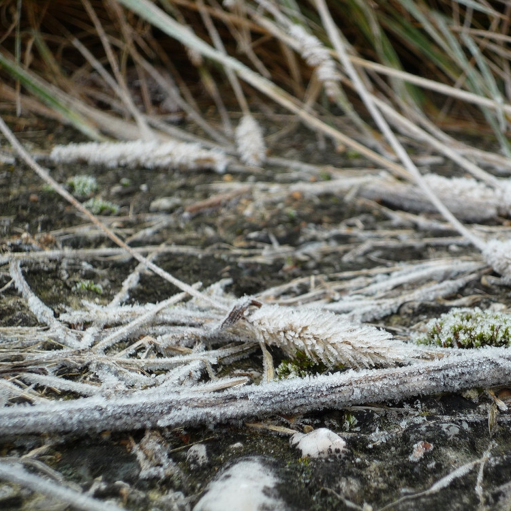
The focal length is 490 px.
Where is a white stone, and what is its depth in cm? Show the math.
Location: (319, 443)
Opposite edges: (289, 441), (346, 446)
Apparent size = sqrt((346 - 289)^2 + (446 - 441)^2) = 57 px
Real size ≈ 1.2 cm
Depth = focal length * real size / apparent size = 490 * 1.2 / 57 = 10.3 cm
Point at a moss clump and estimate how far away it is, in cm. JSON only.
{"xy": [479, 329], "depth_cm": 12.4}
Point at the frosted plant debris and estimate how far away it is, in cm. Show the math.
Location: (324, 336)
Opposite edges: (237, 323), (415, 355)
Apparent size = sqrt((415 - 237)^2 + (355 - 323)^2) = 181 px
Real size ≈ 4.2 cm
Depth = focal length * real size / apparent size = 490 * 4.2 / 181 = 11.4 cm
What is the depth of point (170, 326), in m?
0.132
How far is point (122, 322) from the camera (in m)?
0.130
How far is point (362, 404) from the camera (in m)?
0.114
